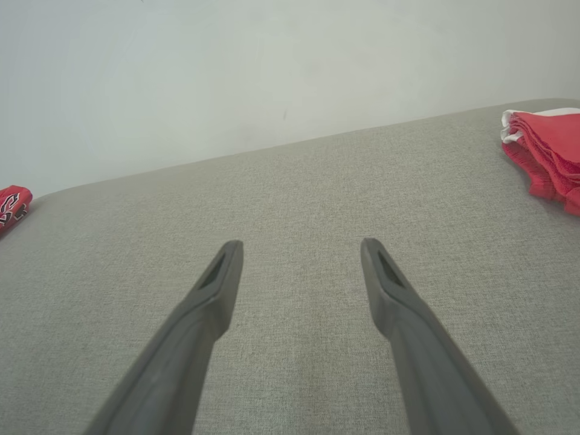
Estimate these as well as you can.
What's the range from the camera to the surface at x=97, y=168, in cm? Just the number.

75.0

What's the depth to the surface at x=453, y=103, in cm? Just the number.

54.8

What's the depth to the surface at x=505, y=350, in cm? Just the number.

16.0

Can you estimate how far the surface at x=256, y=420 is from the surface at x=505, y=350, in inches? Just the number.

6.3

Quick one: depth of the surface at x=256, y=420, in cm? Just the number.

17.6

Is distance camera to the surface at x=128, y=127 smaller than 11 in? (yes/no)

No

